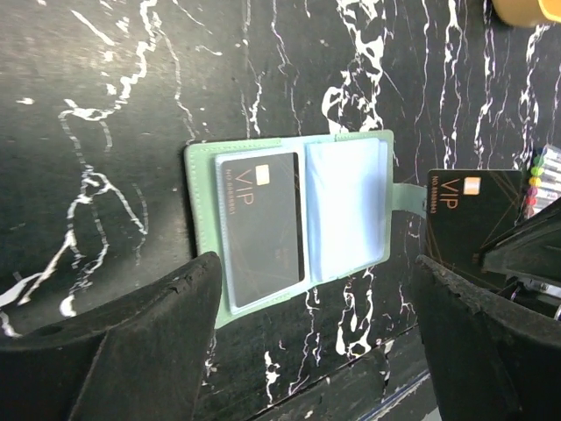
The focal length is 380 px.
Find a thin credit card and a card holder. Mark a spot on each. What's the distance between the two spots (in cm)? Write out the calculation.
Thin credit card: at (259, 179), depth ≈ 21.7 cm
Card holder: at (351, 193), depth ≈ 26.5 cm
Gap in the image plane ≈ 5.7 cm
Depth gap = 26.5 - 21.7 = 4.8 cm
Total distance = √(gap in the image plane² + depth gap²) = √(5.7² + 4.8²) = 7.5 cm
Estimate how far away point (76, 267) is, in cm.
17.5
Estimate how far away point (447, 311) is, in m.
0.105
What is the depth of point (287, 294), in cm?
24.8
